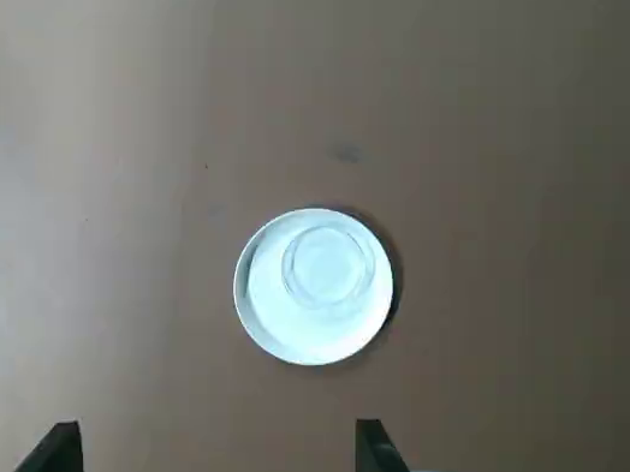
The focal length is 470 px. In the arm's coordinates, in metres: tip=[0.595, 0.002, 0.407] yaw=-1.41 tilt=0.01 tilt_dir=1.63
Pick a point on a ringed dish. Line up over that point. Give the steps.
Ringed dish: pixel (314, 285)
Where the gripper would land: (246, 269)
Offset right in the image ~ 0.081 m
Offset up in the image ~ -0.020 m
Image right, in the arm's axes = (cos(yaw), sin(yaw)) = (cos(-1.41), sin(-1.41)) = (0.160, -0.987)
Image up, in the arm's axes = (-sin(yaw), cos(yaw)) = (0.987, 0.160)
Move = offset right * image right + offset up * image up = 0.081 * (0.160, -0.987) + (-0.020) * (0.987, 0.160) = (-0.007, -0.083) m
New position = tip + move = (0.595, 0.002) + (-0.007, -0.083) = (0.588, -0.081) m
Distance to move = sqrt((-0.007)**2 + (-0.083)**2) = 0.083 m
Lined up to begin with (within 0.02 m)? 0.083 >= 0.02, so no
